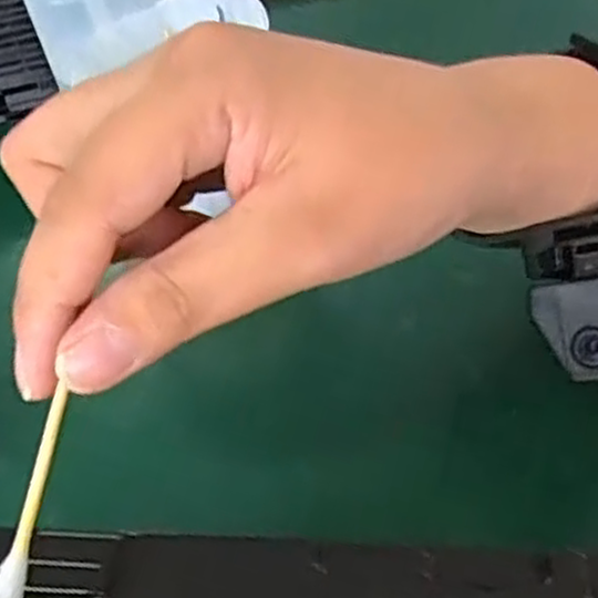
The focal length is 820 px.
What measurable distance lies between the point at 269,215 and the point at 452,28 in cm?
51.1

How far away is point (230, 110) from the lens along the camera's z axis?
0.561 feet

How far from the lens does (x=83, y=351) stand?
0.581 ft

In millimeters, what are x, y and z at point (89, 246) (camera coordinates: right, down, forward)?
(-44, -11, 172)

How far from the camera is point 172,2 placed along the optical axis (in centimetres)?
36.7

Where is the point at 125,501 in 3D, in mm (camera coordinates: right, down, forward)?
(-64, 75, 311)

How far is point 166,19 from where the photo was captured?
1.214 ft

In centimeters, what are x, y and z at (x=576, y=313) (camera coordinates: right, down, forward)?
(7.7, 0.4, 22.4)

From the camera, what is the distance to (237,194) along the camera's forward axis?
0.599 feet

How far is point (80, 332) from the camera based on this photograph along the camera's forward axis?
0.580 ft

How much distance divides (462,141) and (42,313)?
10.4 cm

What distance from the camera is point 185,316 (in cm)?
17.7

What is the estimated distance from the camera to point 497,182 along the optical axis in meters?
0.200

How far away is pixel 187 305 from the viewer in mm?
176

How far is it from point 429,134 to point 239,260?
5.4cm
